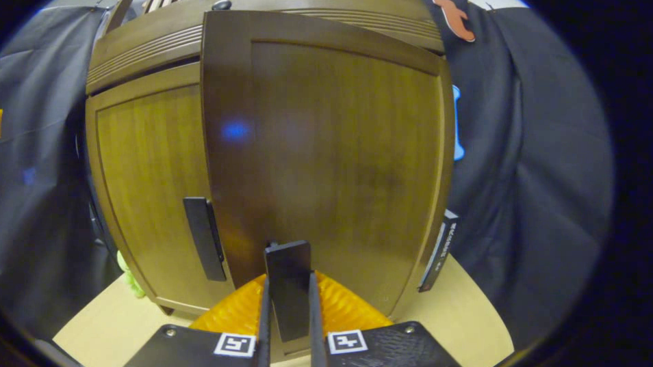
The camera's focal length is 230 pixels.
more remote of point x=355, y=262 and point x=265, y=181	Point x=355, y=262.
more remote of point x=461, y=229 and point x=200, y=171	Point x=461, y=229.
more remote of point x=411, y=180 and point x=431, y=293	Point x=431, y=293.
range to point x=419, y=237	232 mm.
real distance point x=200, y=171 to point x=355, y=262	177 mm.
